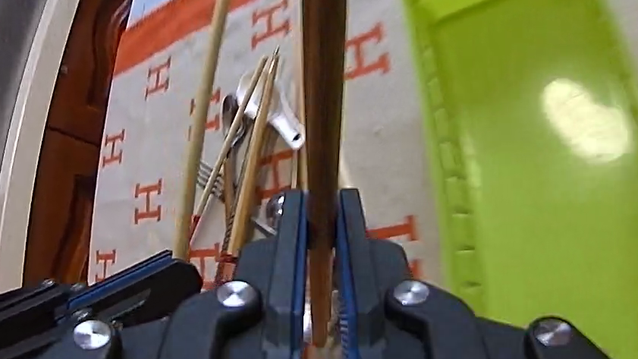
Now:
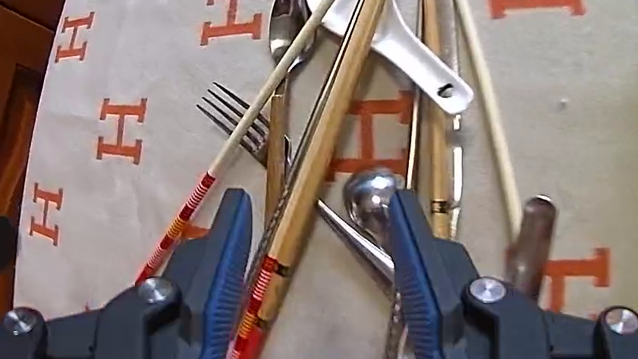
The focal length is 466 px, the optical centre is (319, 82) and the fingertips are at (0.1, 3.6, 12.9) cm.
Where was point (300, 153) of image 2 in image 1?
[238, 191]
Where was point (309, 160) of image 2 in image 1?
[241, 194]
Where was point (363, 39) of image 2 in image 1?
[261, 118]
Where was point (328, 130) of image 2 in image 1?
[249, 175]
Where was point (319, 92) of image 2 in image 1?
[245, 155]
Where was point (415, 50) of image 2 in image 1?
[287, 118]
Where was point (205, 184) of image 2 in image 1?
[195, 222]
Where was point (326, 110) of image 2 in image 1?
[247, 164]
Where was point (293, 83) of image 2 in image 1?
[237, 152]
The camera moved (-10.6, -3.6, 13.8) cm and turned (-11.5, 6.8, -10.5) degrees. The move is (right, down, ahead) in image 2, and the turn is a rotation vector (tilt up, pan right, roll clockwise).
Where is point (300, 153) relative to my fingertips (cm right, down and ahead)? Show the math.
In image 1: (238, 191)
Lens distortion: small
With the camera's turn undone = (238, 191) rotated by (11.5, -6.8, 10.5) degrees = (172, 76)
Shift in x = 172 - 300 = -128 px
Pixels from centre = 172 - 319 = -147 px
Depth = (focal length * move right - pixels from centre * move ahead) / shift = (466 * (-10.6) - (-147) * 13.8) / (-128) = (-4939.6 - (-2028.6)) / (-128) = -2911 / (-128) = 22.7 cm
Right of the camera = (x - centre x) * depth / focal length = (300 - 319) * 22.7 / 466 = -0.9 cm
Down from the camera = (y - centre y) * depth / focal length = (153 - 82) * 22.7 / 466 = 3.5 cm
From the fingertips = (right, down, depth) - fingertips = (-0.9, 3.5, 22.7) - (0.1, 3.6, 12.9) = (-1.0, -0.1, 9.8) cm
Would the fingertips close on that exact spot? no
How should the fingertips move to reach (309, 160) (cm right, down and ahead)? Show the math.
In image 1: (241, 194)
Lens distortion: small
With the camera's turn undone = (241, 194) rotated by (11.5, -6.8, 10.5) degrees = (175, 80)
Shift in x = 175 - 309 = -134 px
Pixels from centre = 175 - 319 = -144 px
Depth = (focal length * move right - pixels from centre * move ahead) / shift = (466 * (-10.6) - (-144) * 13.8) / (-134) = (-4939.6 - (-1987.2)) / (-134) = -2952.4 / (-134) = 22.0 cm
Right of the camera = (x - centre x) * depth / focal length = (309 - 319) * 22.0 / 466 = -0.5 cm
Down from the camera = (y - centre y) * depth / focal length = (160 - 82) * 22.0 / 466 = 3.7 cm
From the fingertips = (right, down, depth) - fingertips = (-0.5, 3.7, 22.0) - (0.1, 3.6, 12.9) = (-0.6, 0.1, 9.1) cm
Would the fingertips close on that exact spot? no
